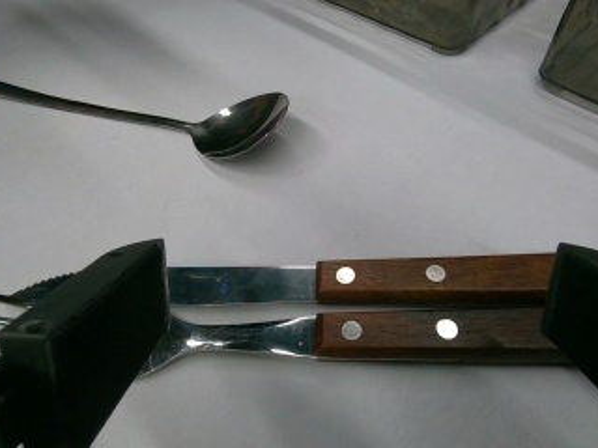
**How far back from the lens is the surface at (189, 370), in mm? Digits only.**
122

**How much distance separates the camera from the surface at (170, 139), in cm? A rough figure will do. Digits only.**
19

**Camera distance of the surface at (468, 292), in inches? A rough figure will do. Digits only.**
5

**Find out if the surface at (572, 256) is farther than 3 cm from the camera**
yep

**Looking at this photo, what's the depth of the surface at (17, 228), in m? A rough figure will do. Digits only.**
0.16

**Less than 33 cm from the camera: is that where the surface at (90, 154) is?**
yep

